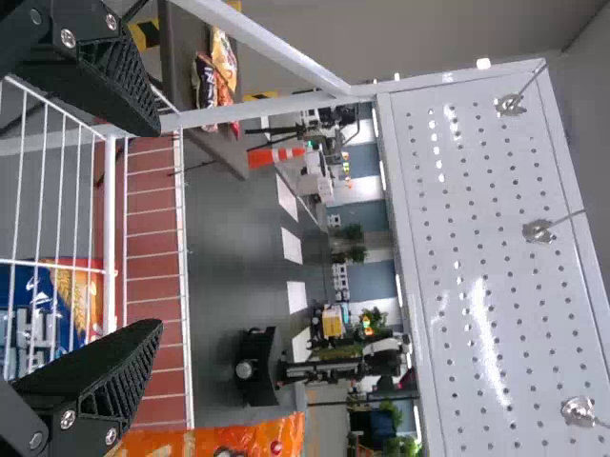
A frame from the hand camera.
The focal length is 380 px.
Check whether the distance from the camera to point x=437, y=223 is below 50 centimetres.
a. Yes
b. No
a.
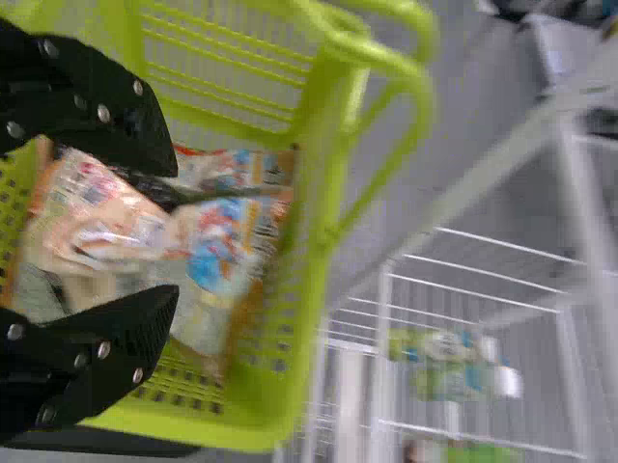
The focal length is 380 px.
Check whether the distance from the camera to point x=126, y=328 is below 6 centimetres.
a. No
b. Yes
a.
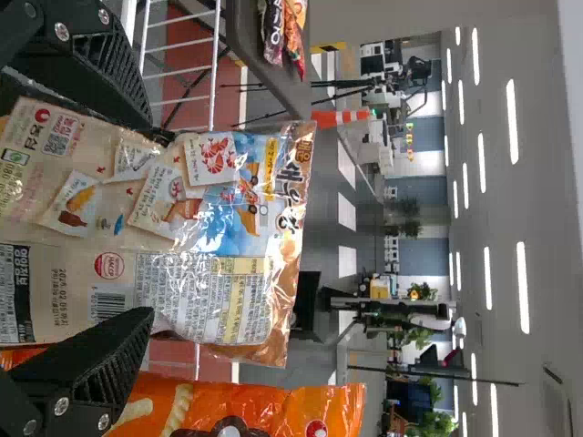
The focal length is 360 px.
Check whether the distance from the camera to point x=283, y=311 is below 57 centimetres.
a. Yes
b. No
a.
